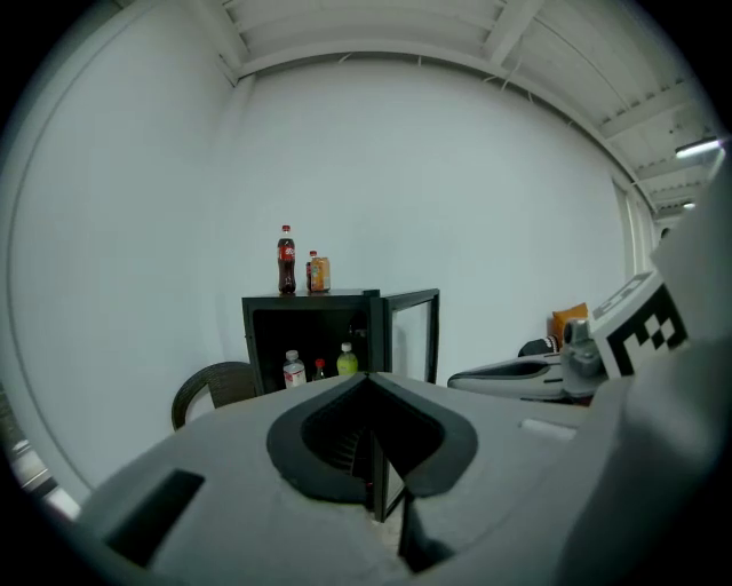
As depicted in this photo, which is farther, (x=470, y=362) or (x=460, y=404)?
(x=470, y=362)

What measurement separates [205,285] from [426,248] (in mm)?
1233

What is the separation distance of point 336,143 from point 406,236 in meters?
0.645

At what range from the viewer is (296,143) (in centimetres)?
76.4

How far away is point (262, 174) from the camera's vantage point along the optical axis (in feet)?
2.527

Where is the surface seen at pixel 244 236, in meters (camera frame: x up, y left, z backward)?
(0.286, 0.653, -0.786)

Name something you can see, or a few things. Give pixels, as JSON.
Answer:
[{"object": "fridge", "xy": [323, 338]}]

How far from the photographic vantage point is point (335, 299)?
16.26 inches

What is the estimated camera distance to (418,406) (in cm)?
6.6

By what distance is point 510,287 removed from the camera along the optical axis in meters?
0.773

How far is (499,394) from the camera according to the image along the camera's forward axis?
97 mm

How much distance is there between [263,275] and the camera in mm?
796

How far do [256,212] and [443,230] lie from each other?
959 mm

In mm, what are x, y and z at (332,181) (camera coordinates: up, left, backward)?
(544, 173, -773)

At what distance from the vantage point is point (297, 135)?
0.762m

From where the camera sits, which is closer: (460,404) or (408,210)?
(460,404)

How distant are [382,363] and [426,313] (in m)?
0.335
